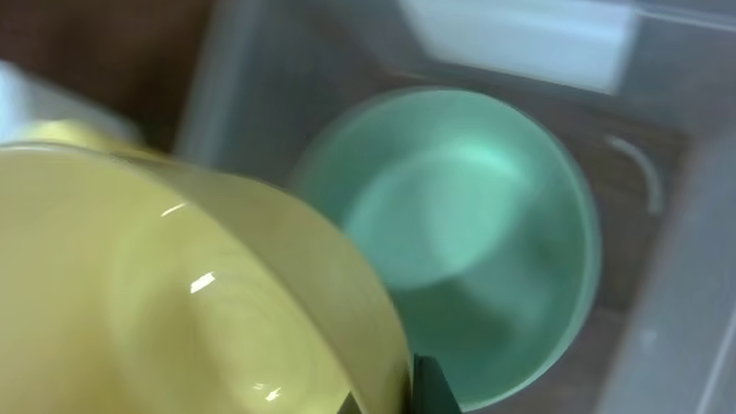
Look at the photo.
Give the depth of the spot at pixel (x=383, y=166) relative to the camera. 8.5 in.
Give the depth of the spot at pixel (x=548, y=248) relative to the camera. 7.8 in.
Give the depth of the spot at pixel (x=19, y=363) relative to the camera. 5.1 in.
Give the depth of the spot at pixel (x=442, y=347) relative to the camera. 8.4 in.
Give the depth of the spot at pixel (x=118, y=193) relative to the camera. 4.7 in.
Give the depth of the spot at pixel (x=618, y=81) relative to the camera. 6.7 in.
